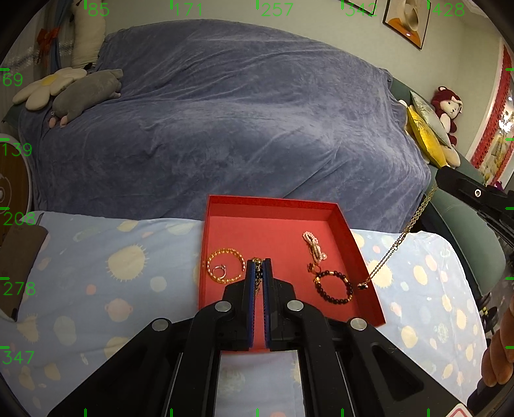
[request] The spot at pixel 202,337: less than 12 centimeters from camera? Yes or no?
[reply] yes
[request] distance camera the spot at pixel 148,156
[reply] 64.9 centimeters
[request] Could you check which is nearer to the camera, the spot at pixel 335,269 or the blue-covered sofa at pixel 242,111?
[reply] the spot at pixel 335,269
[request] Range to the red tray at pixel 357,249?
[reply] 29.6 centimeters
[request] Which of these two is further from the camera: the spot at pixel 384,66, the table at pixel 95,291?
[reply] the spot at pixel 384,66
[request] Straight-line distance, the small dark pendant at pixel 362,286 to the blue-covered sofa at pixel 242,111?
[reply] 75.3 centimeters
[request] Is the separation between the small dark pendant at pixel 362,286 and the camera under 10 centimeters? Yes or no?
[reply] no
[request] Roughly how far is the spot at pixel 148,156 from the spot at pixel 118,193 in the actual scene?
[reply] 22.5 centimeters
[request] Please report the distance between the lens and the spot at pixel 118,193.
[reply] 69.9 centimeters
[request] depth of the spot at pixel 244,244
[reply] 32.7 centimeters
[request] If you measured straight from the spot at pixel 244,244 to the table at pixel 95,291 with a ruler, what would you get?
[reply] 25.5 centimeters
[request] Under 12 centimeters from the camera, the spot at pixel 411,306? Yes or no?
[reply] no
